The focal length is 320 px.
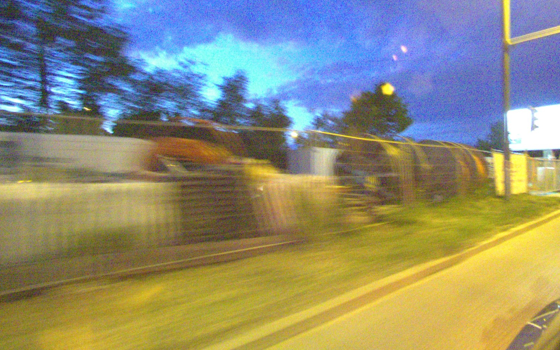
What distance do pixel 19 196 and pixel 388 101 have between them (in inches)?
1091

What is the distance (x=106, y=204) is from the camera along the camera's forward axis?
4228mm

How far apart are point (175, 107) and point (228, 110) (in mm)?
3135

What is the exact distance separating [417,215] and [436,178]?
4.46 metres

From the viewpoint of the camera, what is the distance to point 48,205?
12.7 ft

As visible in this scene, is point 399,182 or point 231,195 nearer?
point 231,195

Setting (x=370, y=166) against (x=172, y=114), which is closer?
(x=370, y=166)

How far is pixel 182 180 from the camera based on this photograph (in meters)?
4.77

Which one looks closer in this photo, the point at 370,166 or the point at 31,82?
the point at 370,166

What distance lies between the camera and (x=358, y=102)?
89.1 ft

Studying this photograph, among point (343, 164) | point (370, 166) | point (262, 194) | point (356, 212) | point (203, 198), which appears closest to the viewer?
point (203, 198)

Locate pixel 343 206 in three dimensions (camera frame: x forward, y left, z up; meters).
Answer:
(6.87, -1.36, -0.64)

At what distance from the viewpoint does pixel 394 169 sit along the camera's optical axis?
8986 millimetres

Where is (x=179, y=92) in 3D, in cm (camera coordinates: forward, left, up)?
(1745, 552, 435)

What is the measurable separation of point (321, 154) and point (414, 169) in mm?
10818

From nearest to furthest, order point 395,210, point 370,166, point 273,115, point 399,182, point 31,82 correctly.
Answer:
point 395,210
point 399,182
point 370,166
point 31,82
point 273,115

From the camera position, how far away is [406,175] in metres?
7.83

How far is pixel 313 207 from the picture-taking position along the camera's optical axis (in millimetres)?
5525

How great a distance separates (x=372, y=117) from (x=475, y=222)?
20401 millimetres

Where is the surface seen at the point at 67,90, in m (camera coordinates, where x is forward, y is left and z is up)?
(13.12, 8.76, 3.34)

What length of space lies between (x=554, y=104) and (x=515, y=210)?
18.2 meters

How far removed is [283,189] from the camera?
5.45 metres

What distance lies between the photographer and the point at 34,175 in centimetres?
651
